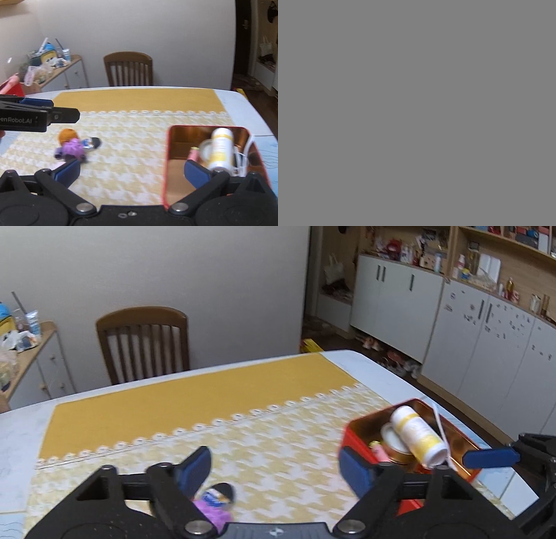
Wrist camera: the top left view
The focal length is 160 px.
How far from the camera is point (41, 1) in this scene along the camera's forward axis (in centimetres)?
97.6

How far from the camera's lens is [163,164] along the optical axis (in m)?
0.33

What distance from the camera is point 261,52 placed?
212.1 centimetres

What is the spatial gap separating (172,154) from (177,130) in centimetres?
5.4

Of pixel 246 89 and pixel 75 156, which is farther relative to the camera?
pixel 246 89

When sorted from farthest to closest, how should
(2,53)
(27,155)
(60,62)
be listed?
(60,62), (2,53), (27,155)

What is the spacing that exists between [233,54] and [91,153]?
1308mm

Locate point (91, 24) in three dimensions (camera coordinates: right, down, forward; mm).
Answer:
(-367, -717, 1117)

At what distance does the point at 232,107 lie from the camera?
1.570 ft

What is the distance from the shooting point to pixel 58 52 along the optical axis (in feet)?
3.69

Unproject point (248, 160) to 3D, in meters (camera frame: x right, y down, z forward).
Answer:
(0.236, 0.097, 0.278)

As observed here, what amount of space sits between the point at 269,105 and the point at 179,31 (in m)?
1.78

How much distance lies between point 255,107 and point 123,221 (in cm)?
232.0

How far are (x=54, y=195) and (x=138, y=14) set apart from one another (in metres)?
1.27

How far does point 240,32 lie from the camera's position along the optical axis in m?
2.19

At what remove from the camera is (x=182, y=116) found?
45.7 cm

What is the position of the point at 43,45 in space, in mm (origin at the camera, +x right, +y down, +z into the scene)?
(-771, -570, 1068)

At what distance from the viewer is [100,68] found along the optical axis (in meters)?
1.33

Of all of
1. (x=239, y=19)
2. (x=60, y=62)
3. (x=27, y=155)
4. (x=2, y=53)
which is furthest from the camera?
(x=239, y=19)

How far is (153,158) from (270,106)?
92.18 inches

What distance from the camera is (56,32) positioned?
1.15 m

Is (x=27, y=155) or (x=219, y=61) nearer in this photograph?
(x=27, y=155)

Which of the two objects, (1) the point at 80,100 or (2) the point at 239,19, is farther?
(2) the point at 239,19
